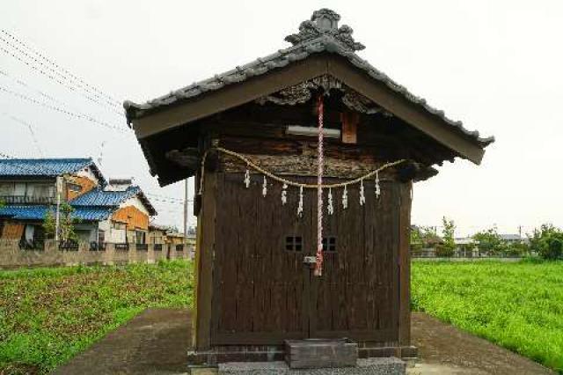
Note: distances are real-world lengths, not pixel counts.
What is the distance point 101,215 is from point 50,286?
2252 centimetres

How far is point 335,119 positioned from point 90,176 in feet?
139

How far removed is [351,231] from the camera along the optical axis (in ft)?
20.6

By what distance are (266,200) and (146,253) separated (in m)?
30.8

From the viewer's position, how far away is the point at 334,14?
6.56m

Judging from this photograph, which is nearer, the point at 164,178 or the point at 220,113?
the point at 220,113

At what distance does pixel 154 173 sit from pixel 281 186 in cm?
285

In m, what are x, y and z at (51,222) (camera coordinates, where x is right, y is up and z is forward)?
(-15.66, -2.37, 34.78)

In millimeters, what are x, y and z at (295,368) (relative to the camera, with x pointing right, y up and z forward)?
(147, -1948, 5504)

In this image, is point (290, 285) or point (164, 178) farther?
point (164, 178)

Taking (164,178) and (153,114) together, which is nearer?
(153,114)

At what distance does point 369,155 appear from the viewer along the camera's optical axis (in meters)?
6.47

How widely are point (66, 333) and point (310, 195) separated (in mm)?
6995

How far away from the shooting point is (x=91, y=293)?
53.8 feet

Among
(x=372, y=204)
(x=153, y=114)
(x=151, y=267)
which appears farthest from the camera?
(x=151, y=267)

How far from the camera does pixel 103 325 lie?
37.4 ft

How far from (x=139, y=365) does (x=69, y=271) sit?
18.3 metres

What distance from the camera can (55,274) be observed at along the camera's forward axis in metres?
22.0

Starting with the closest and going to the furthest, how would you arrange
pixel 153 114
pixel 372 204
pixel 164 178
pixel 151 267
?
pixel 153 114
pixel 372 204
pixel 164 178
pixel 151 267

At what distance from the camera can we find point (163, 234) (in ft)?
187

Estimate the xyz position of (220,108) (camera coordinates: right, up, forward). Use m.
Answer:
(-0.66, 0.85, 5.52)

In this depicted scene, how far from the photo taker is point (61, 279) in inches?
795

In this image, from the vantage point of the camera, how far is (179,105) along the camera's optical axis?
5.44 meters
